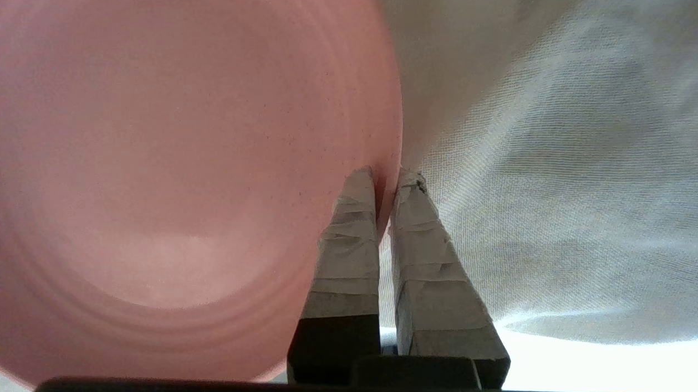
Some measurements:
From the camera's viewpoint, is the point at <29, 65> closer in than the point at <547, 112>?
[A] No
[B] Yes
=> [A] No
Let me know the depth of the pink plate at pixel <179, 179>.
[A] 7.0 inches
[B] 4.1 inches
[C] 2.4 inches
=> [A] 7.0 inches
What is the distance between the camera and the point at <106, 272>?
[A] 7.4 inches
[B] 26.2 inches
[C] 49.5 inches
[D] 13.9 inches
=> [A] 7.4 inches
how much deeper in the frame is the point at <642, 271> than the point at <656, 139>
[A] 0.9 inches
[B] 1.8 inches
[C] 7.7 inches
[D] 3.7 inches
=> [A] 0.9 inches
